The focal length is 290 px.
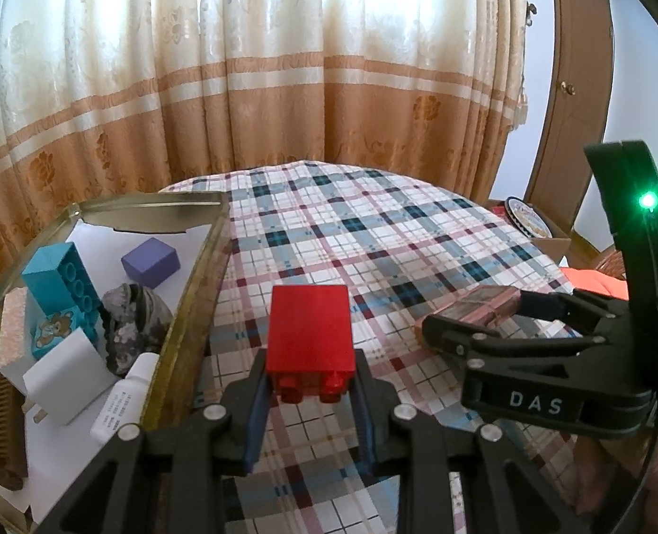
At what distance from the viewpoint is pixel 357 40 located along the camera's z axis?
0.458m

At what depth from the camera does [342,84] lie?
1.706ft

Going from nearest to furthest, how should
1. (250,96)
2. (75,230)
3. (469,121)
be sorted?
(75,230) < (250,96) < (469,121)

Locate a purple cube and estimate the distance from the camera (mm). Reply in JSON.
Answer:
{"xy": [151, 262], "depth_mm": 197}

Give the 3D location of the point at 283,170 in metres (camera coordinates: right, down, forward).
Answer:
(-0.064, -0.138, 0.395)

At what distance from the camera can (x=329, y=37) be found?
45.8 centimetres

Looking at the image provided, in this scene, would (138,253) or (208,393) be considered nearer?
(208,393)

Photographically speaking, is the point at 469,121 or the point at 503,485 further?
the point at 469,121

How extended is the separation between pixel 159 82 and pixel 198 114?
0.111m

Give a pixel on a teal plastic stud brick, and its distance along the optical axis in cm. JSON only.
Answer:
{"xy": [60, 283], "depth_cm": 12.5}

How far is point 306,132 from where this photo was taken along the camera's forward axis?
1.735ft

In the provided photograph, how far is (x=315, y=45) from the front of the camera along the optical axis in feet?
1.368

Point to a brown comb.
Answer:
(5, 434)

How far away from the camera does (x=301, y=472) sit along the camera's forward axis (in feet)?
0.396

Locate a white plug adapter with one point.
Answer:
[66, 378]

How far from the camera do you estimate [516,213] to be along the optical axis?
0.918m

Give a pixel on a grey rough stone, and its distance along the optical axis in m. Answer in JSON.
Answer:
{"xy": [133, 325], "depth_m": 0.133}

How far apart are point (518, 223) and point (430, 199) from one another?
2.515 feet

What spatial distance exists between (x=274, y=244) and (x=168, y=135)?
0.411 metres

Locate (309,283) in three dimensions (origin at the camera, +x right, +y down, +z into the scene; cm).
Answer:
(-1.5, 1.3, 23.3)

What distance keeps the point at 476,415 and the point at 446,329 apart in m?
0.064

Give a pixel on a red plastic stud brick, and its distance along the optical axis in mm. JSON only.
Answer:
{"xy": [311, 334], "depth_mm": 102}

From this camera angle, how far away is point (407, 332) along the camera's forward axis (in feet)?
0.650
